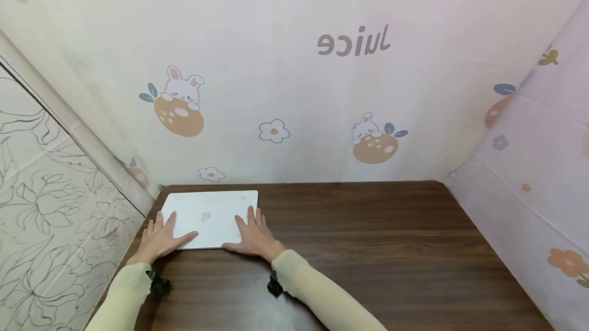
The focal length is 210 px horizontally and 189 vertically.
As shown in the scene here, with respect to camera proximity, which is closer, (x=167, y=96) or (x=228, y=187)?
(x=167, y=96)

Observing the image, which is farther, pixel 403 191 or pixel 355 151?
pixel 403 191

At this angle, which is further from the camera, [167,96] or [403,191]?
[403,191]

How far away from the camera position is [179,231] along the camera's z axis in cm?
61.5

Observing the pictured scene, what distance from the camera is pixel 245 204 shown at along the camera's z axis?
0.68m

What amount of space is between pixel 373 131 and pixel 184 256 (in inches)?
25.79

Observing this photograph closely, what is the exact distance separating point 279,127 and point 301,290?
1.421 ft

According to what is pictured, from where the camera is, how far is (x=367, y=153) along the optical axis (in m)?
0.68

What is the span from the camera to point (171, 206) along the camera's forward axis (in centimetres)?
68.9

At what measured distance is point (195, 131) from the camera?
1.927 ft

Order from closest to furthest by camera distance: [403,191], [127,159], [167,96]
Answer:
[167,96], [127,159], [403,191]

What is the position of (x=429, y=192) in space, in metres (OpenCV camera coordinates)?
(0.486, 0.100, 0.730)

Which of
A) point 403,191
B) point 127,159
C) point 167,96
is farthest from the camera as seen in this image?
point 403,191

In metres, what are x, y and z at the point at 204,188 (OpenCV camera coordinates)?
(-0.295, 0.088, 0.768)

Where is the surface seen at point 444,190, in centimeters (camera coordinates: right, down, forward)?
(54.0, 9.4, 73.7)

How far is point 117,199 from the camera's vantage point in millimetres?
553

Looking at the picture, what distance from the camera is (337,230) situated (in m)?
0.62

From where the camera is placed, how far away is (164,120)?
1.884ft

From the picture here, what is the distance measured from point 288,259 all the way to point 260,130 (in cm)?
37.8

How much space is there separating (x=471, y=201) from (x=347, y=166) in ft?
1.25

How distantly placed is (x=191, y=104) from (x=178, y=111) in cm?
4.7

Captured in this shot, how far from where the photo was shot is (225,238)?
579 mm

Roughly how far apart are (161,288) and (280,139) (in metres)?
0.50
